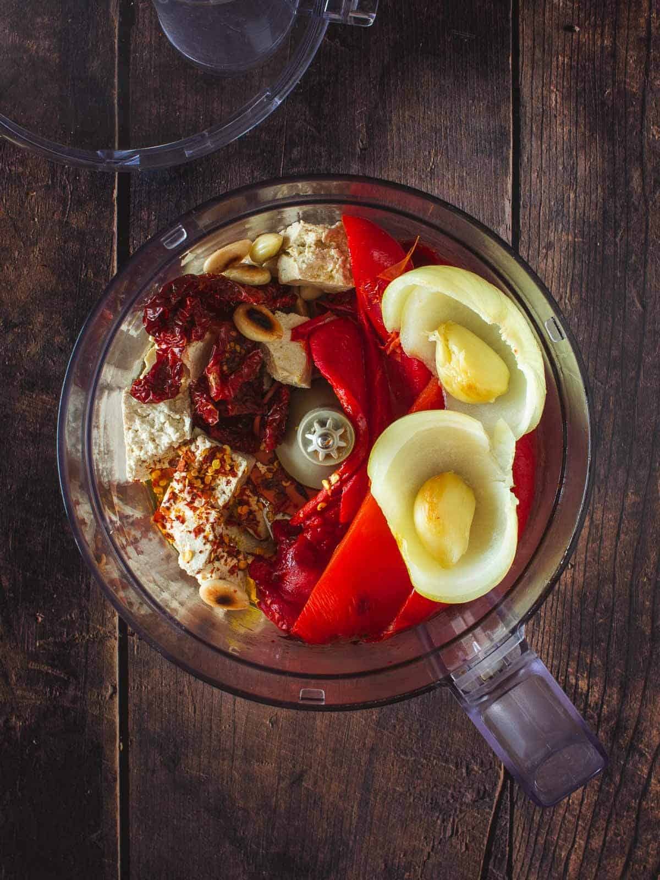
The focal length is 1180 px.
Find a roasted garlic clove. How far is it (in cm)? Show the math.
Location: (444, 517)
Edges: (444, 473), (444, 567)
Size in the image = 567 - 473 = 94 px
Physical size ≈ 3.1 cm
Distance = focal length * physical size / size in the image = 1180 * 3.1 / 94 = 38.9 cm
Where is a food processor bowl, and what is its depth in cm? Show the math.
Location: (252, 638)
Edges: (128, 264), (586, 779)
Size in the image = sqrt((586 - 128)^2 + (779 - 264)^2) = 689 px
Physical size ≈ 24.3 cm
Distance = focal length * physical size / size in the image = 1180 * 24.3 / 689 = 41.6 cm
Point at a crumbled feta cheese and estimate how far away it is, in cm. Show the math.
Location: (201, 500)
Edges: (181, 567), (218, 444)
Size in the image = sqrt((218 - 181)^2 + (567 - 444)^2) = 128 px
Physical size ≈ 4.6 cm
Distance = focal length * physical size / size in the image = 1180 * 4.6 / 128 = 42.4 cm
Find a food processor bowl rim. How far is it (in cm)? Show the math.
Location: (110, 337)
Edges: (259, 698), (321, 174)
Size in the image = sqrt((321 - 259)^2 + (698 - 174)^2) = 528 px
Physical size ≈ 18.3 cm
Distance = focal length * physical size / size in the image = 1180 * 18.3 / 528 = 40.9 cm
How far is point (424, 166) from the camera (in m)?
0.452
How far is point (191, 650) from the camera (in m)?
0.419
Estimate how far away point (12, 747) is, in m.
0.466
